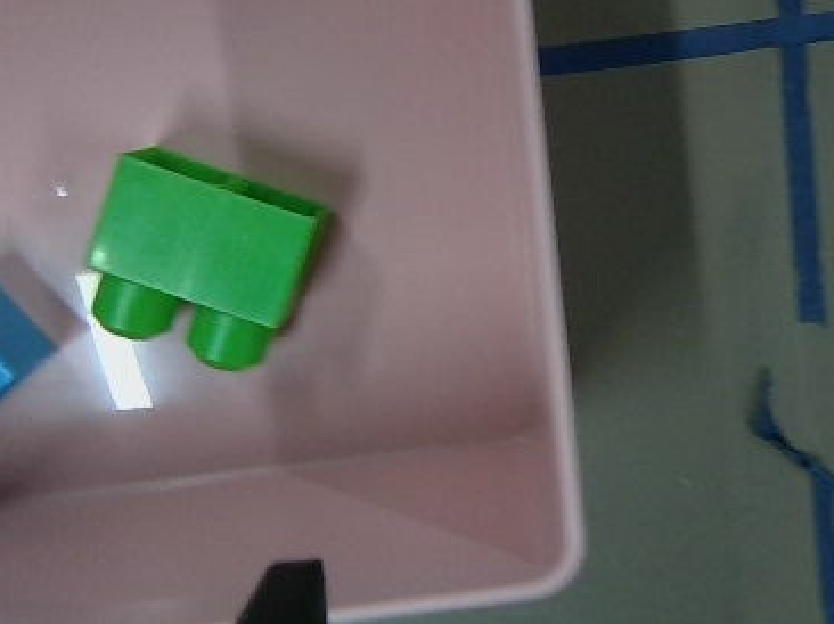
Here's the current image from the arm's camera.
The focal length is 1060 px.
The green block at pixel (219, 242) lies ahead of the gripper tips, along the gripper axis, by 174 mm.
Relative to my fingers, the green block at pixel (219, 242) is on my left.
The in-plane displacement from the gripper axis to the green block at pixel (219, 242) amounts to 120 mm left and 25 mm up.
